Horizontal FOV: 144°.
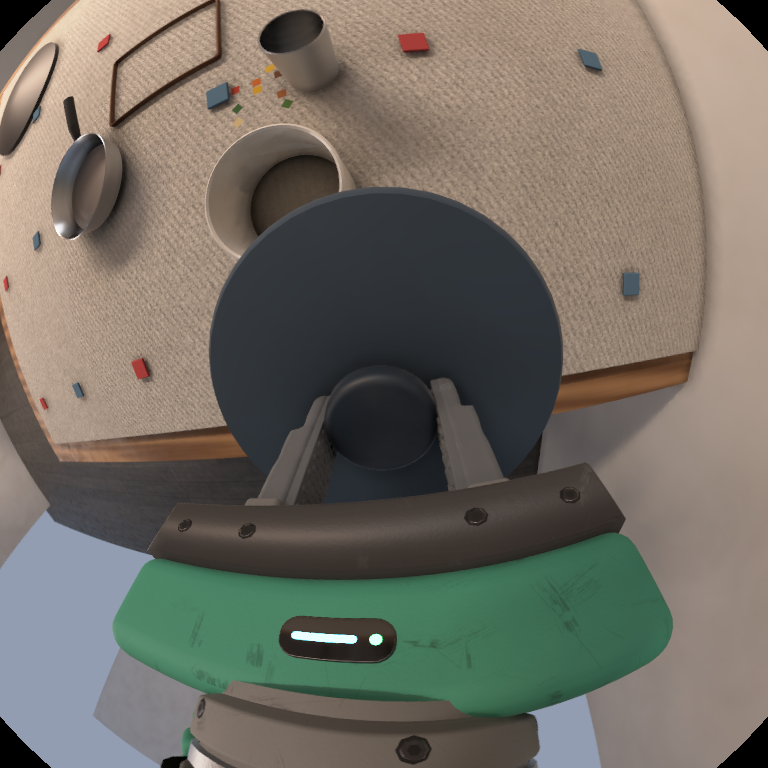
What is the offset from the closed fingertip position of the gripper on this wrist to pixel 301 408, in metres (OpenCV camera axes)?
(-0.043, 0.002, 0.003)

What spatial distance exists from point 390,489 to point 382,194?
0.158 m

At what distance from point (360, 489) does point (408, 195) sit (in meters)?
0.160

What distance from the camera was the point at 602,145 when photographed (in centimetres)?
26.6

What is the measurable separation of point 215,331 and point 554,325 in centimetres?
16.8

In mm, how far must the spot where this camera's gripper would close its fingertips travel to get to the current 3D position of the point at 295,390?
46

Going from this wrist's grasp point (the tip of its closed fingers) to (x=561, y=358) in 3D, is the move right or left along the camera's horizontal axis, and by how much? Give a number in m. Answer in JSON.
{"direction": "right", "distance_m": 0.091}

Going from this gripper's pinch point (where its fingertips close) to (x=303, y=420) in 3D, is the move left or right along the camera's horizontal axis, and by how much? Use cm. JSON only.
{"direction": "left", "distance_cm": 4.3}

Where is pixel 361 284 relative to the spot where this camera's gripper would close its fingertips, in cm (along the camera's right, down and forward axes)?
(-1.0, -5.3, -2.5)

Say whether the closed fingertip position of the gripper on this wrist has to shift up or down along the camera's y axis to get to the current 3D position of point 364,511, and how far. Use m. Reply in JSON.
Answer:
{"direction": "down", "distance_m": 0.017}

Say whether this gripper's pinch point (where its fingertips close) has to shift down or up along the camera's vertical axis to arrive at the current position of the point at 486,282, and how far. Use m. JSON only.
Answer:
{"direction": "up", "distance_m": 0.055}

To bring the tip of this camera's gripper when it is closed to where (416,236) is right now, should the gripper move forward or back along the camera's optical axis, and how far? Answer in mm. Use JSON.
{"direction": "back", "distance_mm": 35}

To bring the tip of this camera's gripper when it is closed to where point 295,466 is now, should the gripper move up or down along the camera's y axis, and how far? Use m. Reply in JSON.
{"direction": "down", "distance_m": 0.018}

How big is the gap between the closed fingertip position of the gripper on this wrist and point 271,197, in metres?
0.342

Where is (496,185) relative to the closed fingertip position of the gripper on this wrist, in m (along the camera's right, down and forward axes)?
(0.143, -0.263, 0.163)

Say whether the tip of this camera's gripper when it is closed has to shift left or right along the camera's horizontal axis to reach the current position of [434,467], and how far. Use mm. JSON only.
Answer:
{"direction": "right", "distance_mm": 28}

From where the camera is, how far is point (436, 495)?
0.062m

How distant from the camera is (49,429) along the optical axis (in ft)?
1.766

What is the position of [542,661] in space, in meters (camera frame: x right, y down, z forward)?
(0.022, 0.038, 0.026)

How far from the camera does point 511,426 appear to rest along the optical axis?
0.156 meters
